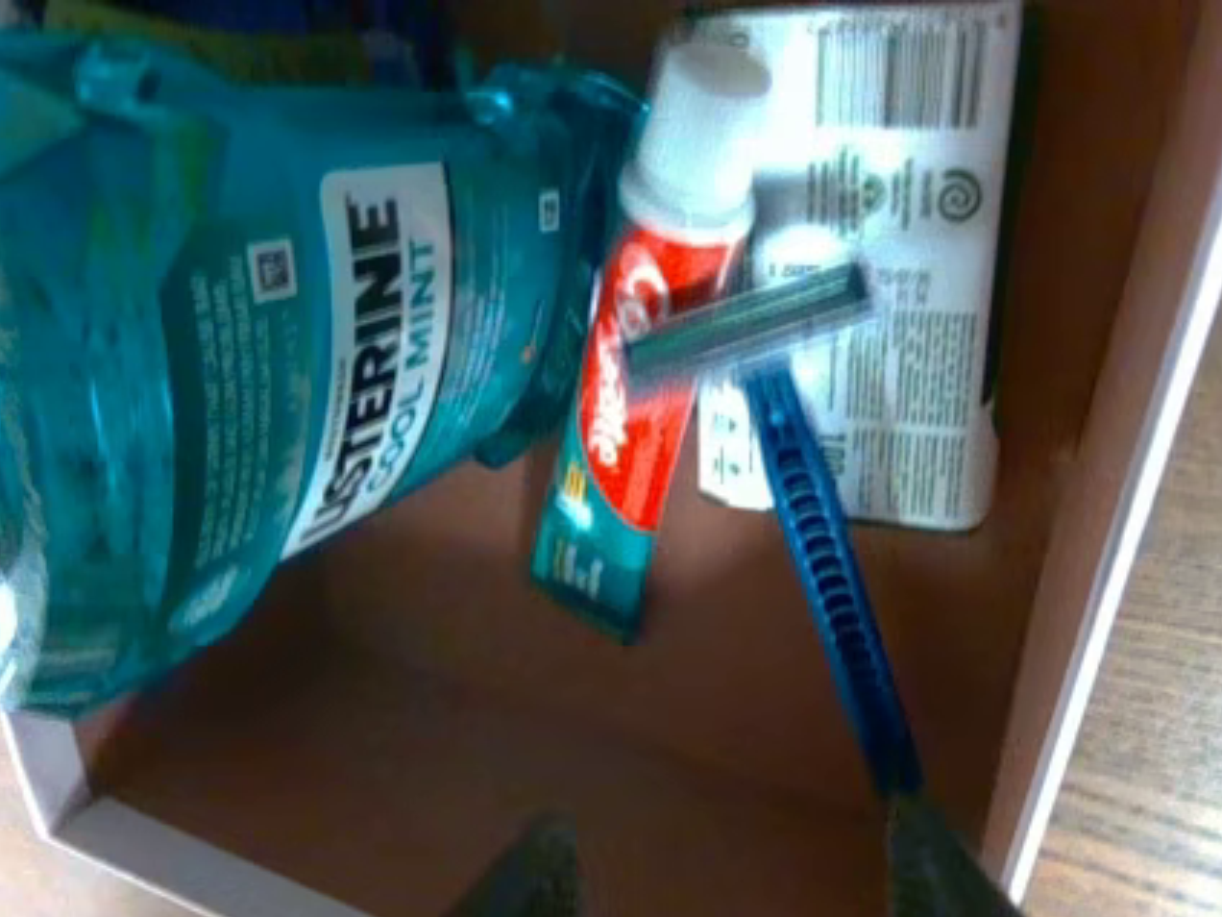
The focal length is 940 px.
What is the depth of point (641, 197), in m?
0.148
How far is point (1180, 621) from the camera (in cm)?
19.1
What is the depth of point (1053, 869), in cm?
22.3
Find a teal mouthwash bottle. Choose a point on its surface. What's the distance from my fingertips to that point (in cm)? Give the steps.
Where the fingertips would meet: at (704, 860), depth ≈ 9.5 cm
Teal mouthwash bottle: at (191, 298), depth ≈ 9.0 cm
Forward = object depth − fingertip depth = 9.0 − 9.5 = -0.5 cm
Right of the fingertips ≈ -5.0 cm
Down from the fingertips ≈ -5.6 cm
Distance = √(forward² + right² + down²) = √((-0.5)² + (-5.0)² + (-5.6)²) = 7.5 cm
